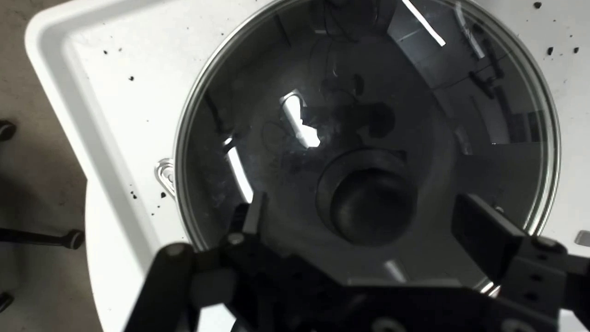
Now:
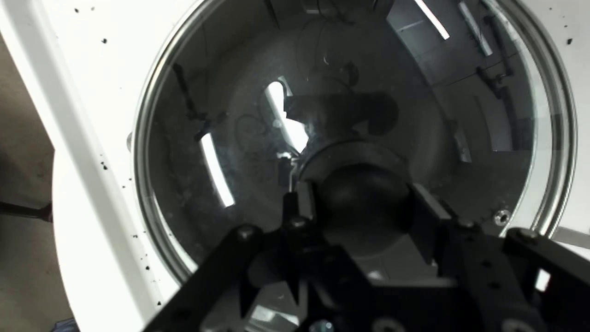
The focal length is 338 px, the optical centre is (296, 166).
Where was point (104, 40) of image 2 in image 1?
[131, 78]
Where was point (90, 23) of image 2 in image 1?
[118, 66]
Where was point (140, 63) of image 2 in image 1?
[166, 97]
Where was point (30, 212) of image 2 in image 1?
[52, 240]
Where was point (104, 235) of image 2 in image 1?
[135, 261]
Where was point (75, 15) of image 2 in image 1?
[105, 57]
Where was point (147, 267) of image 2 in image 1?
hidden
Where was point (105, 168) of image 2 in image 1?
[134, 197]
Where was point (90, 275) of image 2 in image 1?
[121, 301]
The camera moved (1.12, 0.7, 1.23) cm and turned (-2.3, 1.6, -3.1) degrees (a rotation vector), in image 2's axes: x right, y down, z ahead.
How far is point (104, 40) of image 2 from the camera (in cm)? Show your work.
Same point in image 1: (131, 78)
Lens distortion: small
With the camera's turn undone = (131, 78) rotated by (2.3, -1.6, 3.1) degrees = (123, 53)
Shift in x = 123 - 104 = 19 px
Pixels from centre = 123 - 296 = -173 px
Depth = (focal length * move right - pixels from centre * move ahead) / shift = (338 * 1.12 - (-173) * 1.23) / 19 = (378.56 - (-212.79)) / 19 = 591.35 / 19 = 31.1 cm
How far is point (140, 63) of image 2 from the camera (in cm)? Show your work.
Same point in image 1: (166, 97)
Lens distortion: small
With the camera's turn undone = (166, 97) rotated by (2.3, -1.6, 3.1) degrees = (158, 75)
Shift in x = 158 - 140 = 18 px
Pixels from centre = 158 - 296 = -138 px
Depth = (focal length * move right - pixels from centre * move ahead) / shift = (338 * 1.12 - (-138) * 1.23) / 18 = (378.56 - (-169.74)) / 18 = 548.3 / 18 = 30.5 cm
